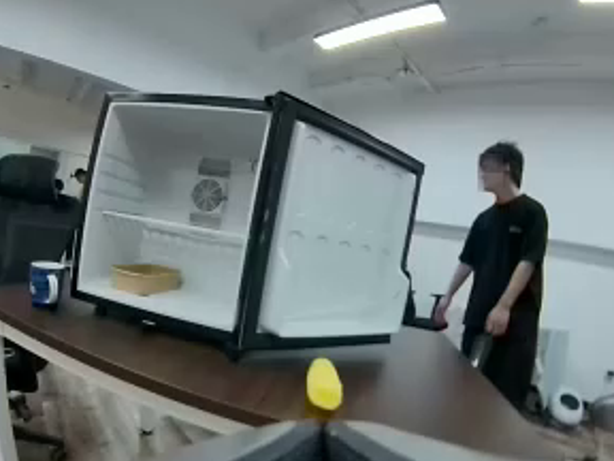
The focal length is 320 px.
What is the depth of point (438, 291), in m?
3.281
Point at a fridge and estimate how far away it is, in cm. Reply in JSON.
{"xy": [278, 210], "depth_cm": 54.6}
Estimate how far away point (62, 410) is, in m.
1.254
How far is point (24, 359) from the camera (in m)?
0.819
